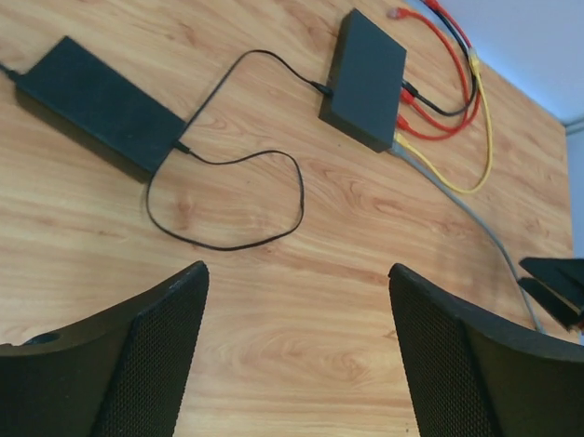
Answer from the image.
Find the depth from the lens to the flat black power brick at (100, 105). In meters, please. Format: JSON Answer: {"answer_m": 0.286}
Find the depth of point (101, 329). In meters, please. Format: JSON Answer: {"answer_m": 0.080}
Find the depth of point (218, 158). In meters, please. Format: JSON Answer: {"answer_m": 0.353}
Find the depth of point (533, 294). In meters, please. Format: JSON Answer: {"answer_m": 0.479}
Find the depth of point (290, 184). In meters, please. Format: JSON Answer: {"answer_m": 0.391}
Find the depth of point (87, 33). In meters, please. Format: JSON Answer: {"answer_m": 0.307}
